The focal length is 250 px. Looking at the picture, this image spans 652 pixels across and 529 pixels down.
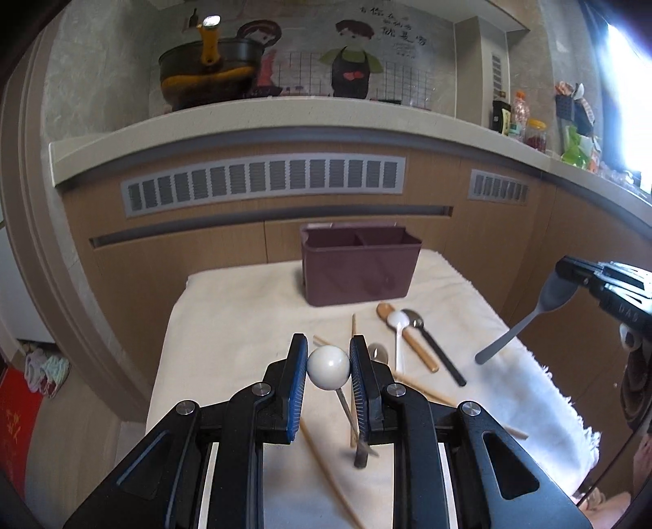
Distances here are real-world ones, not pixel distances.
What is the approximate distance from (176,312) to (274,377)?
37.3 cm

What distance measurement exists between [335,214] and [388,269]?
0.185 m

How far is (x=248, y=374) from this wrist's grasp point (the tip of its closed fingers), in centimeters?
20.2

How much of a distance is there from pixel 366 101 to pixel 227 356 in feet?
1.539

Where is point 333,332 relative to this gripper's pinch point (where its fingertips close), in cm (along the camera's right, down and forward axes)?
(0.9, 4.7, 22.2)

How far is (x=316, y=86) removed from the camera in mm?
779

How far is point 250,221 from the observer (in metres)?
0.476

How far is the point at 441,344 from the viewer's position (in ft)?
1.071

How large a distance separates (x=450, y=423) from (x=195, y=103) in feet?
2.437

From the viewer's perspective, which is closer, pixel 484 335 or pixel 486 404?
pixel 486 404

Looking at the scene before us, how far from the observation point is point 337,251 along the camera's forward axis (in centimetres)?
34.4

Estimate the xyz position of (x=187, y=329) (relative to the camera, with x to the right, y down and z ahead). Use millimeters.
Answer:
(-216, 85, 341)

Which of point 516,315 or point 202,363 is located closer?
point 202,363

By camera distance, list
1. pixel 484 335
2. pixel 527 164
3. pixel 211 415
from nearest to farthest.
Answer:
1. pixel 211 415
2. pixel 484 335
3. pixel 527 164

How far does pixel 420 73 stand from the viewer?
792mm

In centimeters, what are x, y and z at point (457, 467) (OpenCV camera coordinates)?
(3.7, 5.5, 4.8)

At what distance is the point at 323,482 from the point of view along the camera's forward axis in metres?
0.176

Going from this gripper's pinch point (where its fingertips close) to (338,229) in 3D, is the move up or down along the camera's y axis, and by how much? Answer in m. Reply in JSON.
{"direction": "up", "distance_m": 0.110}

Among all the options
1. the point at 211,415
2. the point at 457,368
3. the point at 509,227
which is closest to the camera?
the point at 211,415

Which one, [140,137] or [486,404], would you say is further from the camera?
[140,137]

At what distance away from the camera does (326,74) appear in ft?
2.483

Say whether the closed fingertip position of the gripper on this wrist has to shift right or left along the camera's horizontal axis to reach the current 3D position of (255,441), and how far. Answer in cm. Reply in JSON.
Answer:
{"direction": "left", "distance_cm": 1.8}

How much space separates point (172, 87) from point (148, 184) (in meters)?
0.298

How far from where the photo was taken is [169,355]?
0.295m

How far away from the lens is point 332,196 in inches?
18.68

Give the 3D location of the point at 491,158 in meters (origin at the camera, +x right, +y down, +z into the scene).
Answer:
(0.420, -0.299, 0.487)

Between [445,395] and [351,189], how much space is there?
0.396 metres
